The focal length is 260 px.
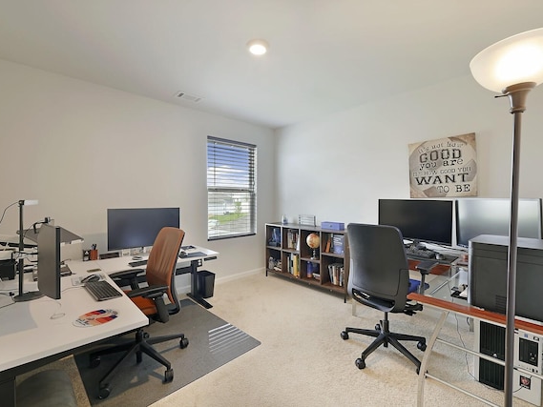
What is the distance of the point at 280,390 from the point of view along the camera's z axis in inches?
70.1

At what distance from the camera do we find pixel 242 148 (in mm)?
4258

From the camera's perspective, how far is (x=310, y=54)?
7.24 ft

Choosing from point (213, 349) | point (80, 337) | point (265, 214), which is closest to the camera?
point (80, 337)

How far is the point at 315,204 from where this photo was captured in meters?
4.00

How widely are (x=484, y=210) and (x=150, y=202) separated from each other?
140 inches

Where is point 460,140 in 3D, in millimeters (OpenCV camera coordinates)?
(1943, -646, 2548)

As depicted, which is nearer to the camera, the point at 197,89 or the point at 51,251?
the point at 51,251

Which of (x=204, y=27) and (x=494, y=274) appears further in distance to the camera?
(x=204, y=27)

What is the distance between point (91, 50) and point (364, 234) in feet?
9.01

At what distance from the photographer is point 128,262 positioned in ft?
8.67

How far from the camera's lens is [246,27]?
188 cm

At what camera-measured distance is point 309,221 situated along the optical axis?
397 centimetres

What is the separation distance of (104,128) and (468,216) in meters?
3.84

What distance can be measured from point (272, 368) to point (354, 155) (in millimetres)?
2690

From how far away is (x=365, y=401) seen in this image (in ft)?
5.44

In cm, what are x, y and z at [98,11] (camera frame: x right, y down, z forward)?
(-114, -128, 178)

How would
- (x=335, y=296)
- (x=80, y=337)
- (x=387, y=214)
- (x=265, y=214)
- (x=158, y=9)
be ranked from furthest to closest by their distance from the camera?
(x=265, y=214) > (x=335, y=296) > (x=387, y=214) > (x=158, y=9) > (x=80, y=337)

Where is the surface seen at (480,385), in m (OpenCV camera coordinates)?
(1.48, 1.29, 1.75)

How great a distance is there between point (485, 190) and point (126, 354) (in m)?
3.44

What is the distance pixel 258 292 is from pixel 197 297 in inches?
31.6

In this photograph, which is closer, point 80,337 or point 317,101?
point 80,337

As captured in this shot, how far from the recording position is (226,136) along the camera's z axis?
4.00 metres
